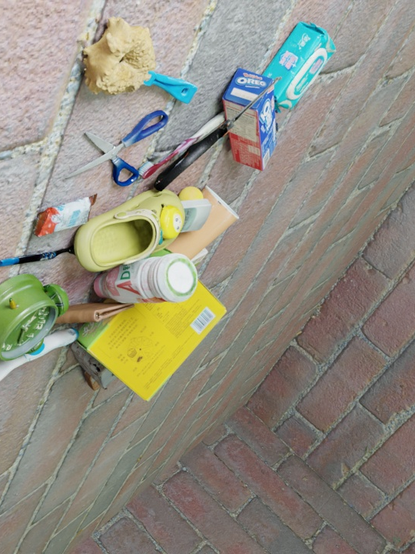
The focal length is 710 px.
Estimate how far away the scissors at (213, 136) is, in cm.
97.3
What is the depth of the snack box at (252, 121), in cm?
105.7
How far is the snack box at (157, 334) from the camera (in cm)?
117.0
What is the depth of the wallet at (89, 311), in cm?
106.8
